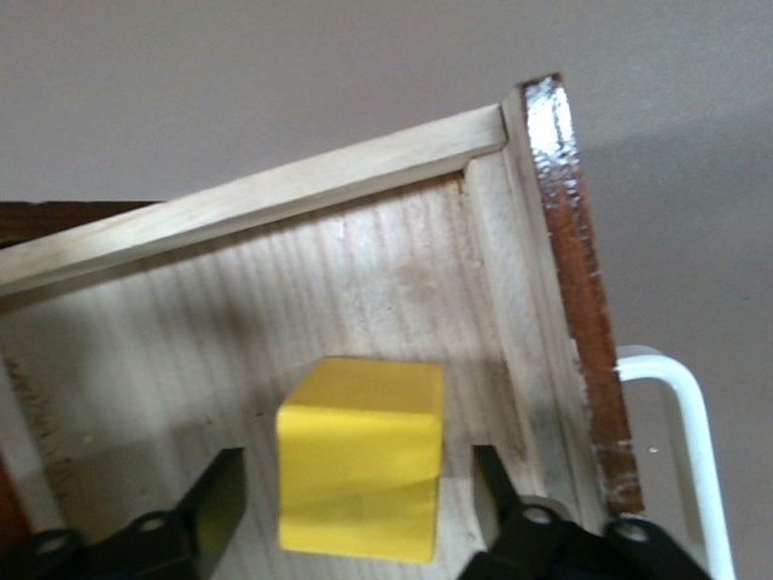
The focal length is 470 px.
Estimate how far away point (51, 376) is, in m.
0.180
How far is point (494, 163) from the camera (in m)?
0.123
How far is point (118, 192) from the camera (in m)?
0.311
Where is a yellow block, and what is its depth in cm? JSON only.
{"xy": [358, 473], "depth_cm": 13.7}
